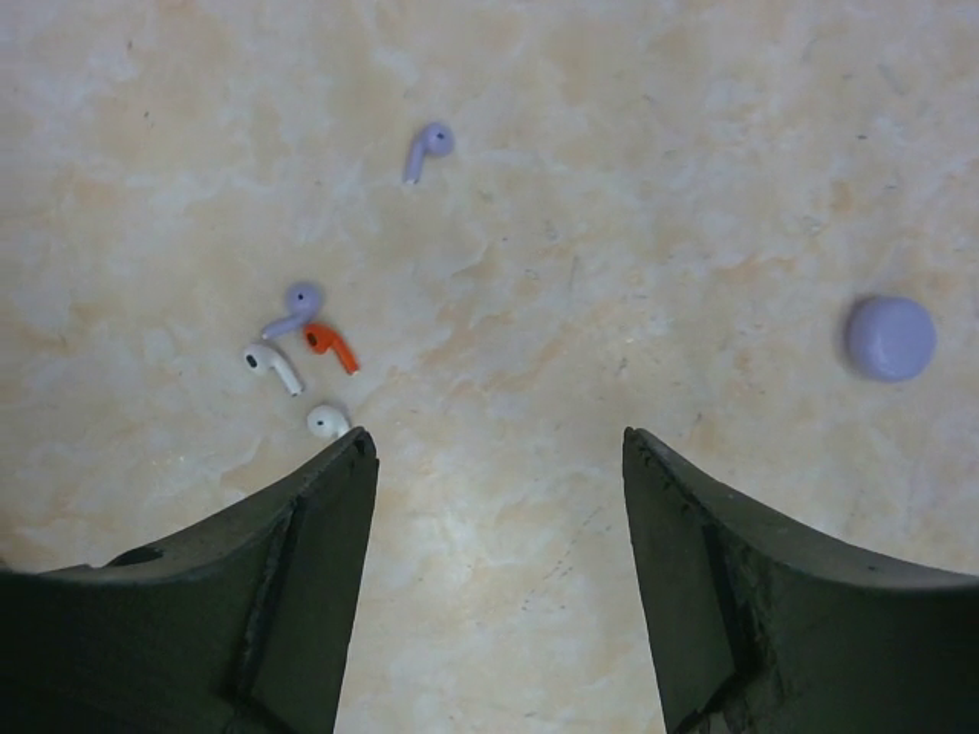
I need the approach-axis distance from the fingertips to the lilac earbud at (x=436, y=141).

About 19.1 cm

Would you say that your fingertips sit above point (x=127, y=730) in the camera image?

Yes

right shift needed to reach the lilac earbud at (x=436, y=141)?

No

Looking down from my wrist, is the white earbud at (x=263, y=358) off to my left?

Yes

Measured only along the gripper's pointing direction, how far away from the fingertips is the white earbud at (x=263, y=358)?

About 10.2 cm

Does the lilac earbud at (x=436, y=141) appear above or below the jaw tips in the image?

Above

